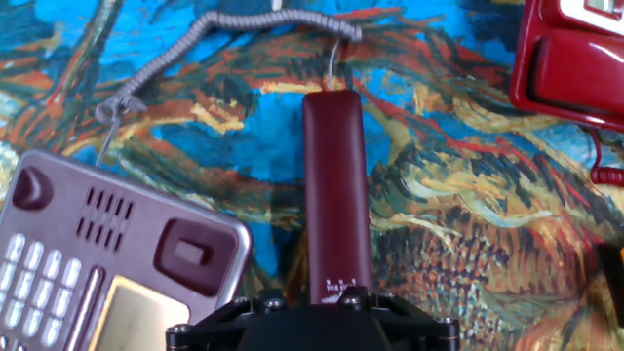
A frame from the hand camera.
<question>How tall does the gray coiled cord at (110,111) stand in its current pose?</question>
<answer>35 mm</answer>
